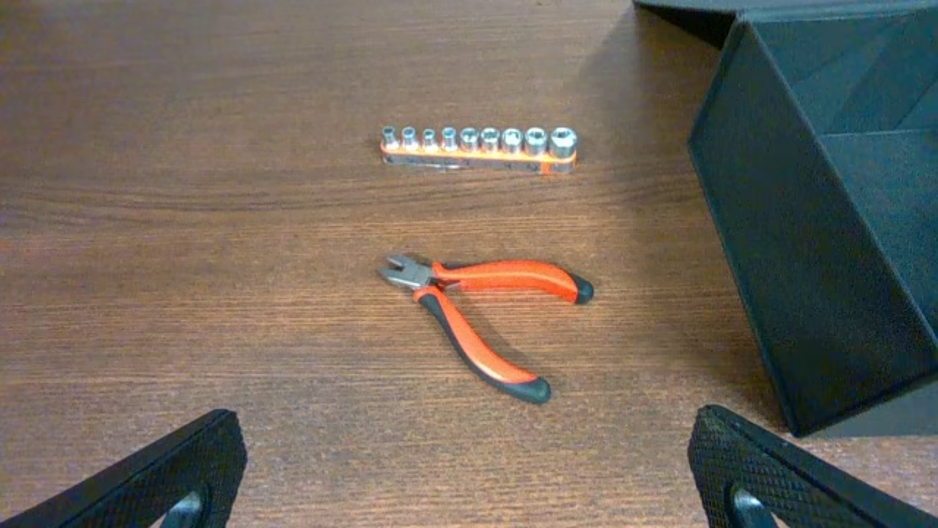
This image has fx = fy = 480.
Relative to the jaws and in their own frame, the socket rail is 2.3 cm right, 0.9 cm up and 21.6 cm forward.
